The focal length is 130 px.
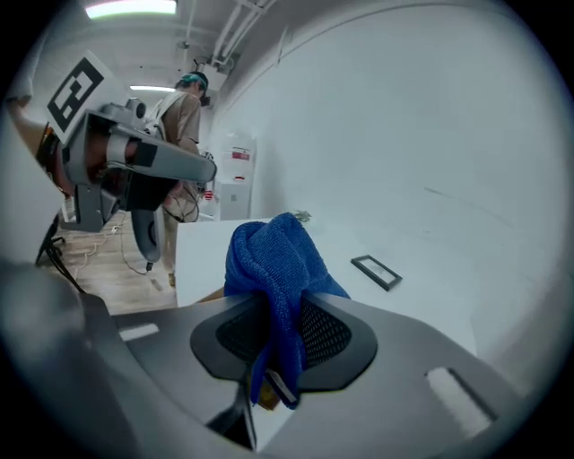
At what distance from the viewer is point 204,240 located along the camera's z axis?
1.189 ft

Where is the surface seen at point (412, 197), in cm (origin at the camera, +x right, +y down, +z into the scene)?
(41.7, -9.2, 35.9)

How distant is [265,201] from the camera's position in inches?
42.83

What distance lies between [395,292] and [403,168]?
410 mm

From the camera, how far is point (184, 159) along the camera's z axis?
0.094 m

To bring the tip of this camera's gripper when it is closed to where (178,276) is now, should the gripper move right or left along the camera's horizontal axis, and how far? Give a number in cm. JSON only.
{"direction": "left", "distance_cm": 21.6}

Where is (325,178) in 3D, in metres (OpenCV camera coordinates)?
(0.179, -0.229, 0.640)

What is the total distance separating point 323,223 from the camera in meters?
0.673

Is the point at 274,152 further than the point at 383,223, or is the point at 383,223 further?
the point at 274,152

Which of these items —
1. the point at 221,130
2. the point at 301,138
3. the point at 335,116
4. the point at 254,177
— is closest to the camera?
the point at 335,116

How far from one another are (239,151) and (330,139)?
883mm

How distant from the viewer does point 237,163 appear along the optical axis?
1.156 meters

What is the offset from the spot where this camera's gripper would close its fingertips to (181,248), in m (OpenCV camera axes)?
(-0.277, 0.010, 0.192)

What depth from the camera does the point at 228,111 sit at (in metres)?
2.061

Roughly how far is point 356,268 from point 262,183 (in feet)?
3.224

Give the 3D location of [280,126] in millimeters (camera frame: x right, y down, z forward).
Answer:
(-66, -735, 880)

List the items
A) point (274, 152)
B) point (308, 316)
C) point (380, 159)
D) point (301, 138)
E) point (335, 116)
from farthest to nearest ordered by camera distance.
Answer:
point (274, 152)
point (301, 138)
point (335, 116)
point (380, 159)
point (308, 316)

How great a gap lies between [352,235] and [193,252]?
1.901 ft

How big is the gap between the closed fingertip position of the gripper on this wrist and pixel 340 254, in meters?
0.418

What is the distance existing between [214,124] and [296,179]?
4239 mm

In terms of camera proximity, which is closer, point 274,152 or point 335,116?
point 335,116

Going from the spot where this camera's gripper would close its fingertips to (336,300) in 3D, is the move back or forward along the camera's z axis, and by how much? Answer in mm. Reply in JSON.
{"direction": "back", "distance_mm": 24}

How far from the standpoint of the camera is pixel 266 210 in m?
1.084

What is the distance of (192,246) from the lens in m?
0.323

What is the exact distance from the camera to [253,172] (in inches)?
48.97

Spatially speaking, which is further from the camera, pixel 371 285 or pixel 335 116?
pixel 335 116

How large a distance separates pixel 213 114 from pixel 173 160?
19.185 feet
